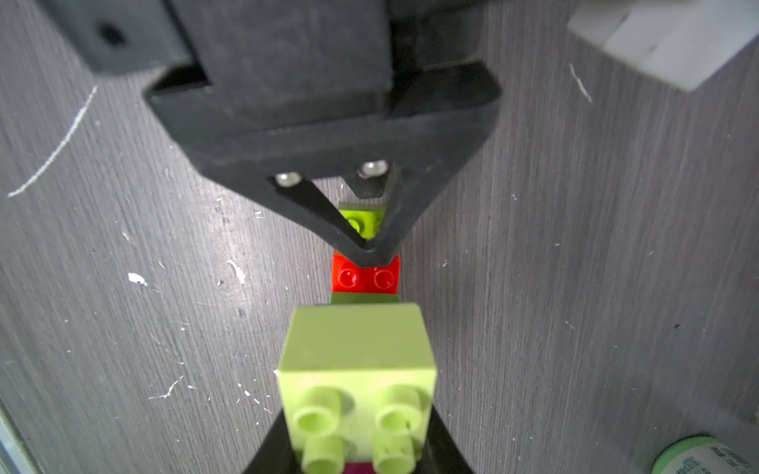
Prompt: Homework: in the wrist camera image, how far above or below the gripper axis is the yellow-green arm brick located at 356,369, in metres? Count down as positive.
Response: -0.038

Prompt: Distance of the yellow-green arm brick located at 356,369 from the lens, in metres?
Response: 0.058

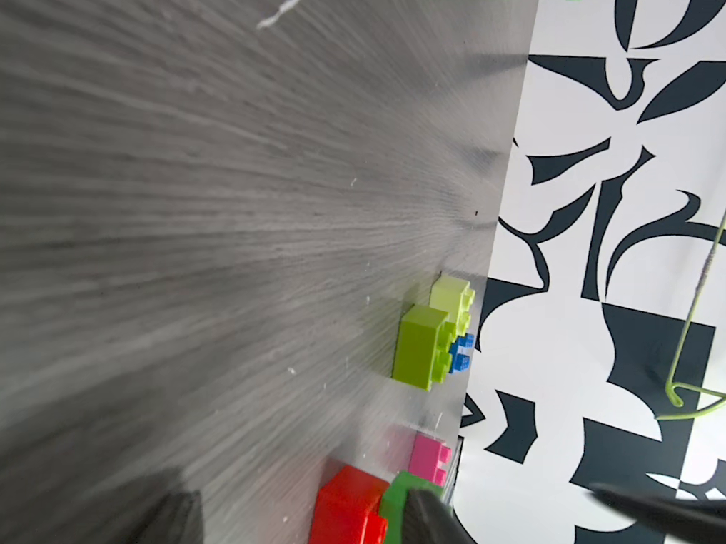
Prompt: Homework: in the wrist camera image, how far above or below the gripper axis is the red brick located at 339,530, in metres? Positive means down.
Response: 0.069

Prompt: Distance of the red brick located at 339,530 from the lens, in metres?
Response: 0.167

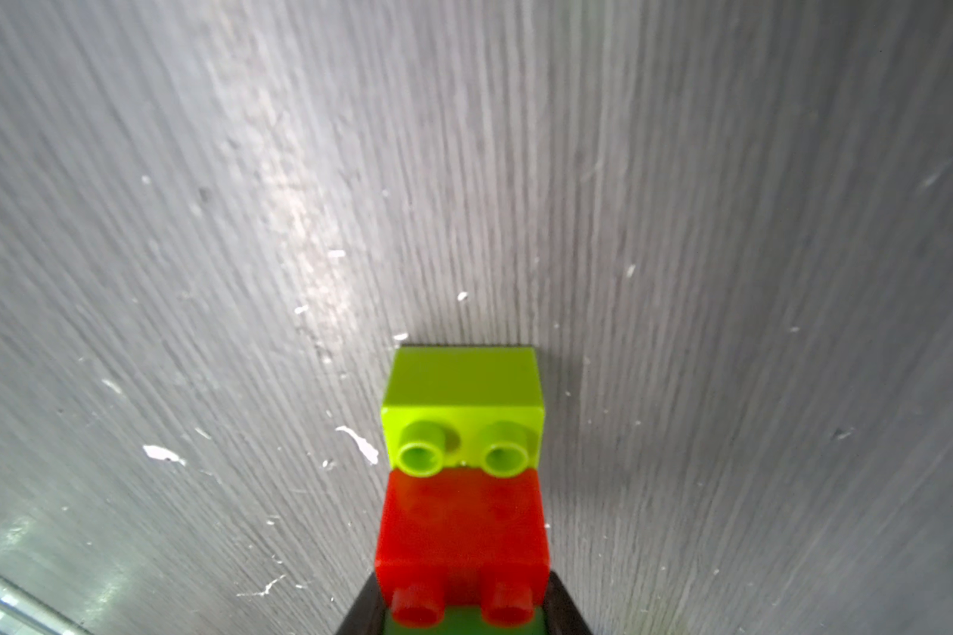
Prompt: Homework: in the wrist camera image, how far above or below the gripper axis is the three-brick stem, in metres? Use signs: + is down.
Response: -0.028

Prompt: Distance of the three-brick stem from the lens, in metres?
Response: 0.075

